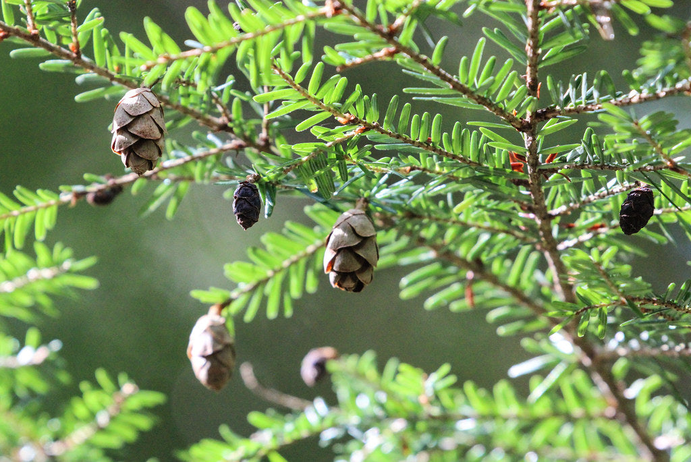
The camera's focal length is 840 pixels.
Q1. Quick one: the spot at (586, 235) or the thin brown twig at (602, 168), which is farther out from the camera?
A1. The spot at (586, 235) is farther.

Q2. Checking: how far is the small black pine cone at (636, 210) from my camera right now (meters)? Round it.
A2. Roughly 0.19 m.

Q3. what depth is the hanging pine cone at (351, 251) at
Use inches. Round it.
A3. The depth is 8 in.

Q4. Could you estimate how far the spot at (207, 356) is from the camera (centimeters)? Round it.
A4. 24 cm or so.

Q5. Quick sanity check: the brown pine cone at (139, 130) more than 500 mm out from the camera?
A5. No.

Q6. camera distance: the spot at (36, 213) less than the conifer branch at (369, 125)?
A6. No.

